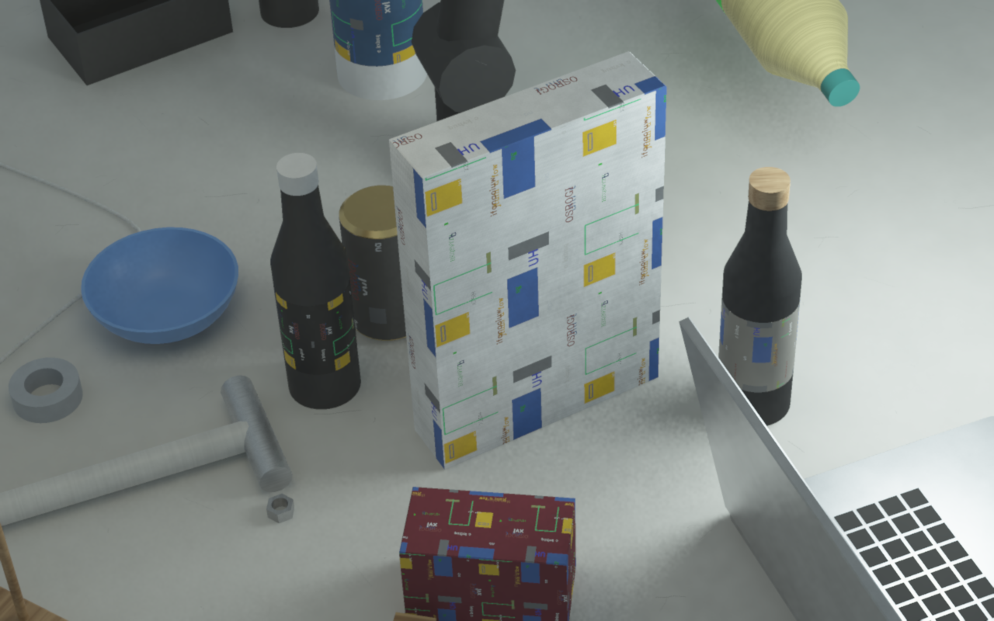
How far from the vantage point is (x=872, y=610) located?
1.228 meters

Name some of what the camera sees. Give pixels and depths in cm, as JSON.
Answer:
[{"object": "can", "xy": [373, 262], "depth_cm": 164.7}, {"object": "nut", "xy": [277, 503], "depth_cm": 157.7}]

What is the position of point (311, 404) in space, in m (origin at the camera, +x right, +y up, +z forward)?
(-0.151, -0.077, 1.654)

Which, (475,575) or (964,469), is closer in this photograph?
(475,575)

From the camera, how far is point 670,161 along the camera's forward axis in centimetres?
187.4

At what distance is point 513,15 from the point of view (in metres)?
2.053

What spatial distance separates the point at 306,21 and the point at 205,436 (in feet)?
1.962

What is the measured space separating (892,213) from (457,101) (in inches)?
15.79

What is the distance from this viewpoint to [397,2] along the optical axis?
1.889 m

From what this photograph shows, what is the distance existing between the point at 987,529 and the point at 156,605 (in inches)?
24.53

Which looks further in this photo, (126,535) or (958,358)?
(958,358)

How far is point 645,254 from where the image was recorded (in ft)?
5.141

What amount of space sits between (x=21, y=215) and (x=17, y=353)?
0.183 meters

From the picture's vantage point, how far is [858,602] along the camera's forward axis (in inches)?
49.44

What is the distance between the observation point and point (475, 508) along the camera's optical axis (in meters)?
1.469

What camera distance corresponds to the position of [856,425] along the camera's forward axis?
1623 mm

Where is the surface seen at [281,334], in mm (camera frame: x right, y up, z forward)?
(-172, -19, 1623)

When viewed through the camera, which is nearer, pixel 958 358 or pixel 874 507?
pixel 874 507
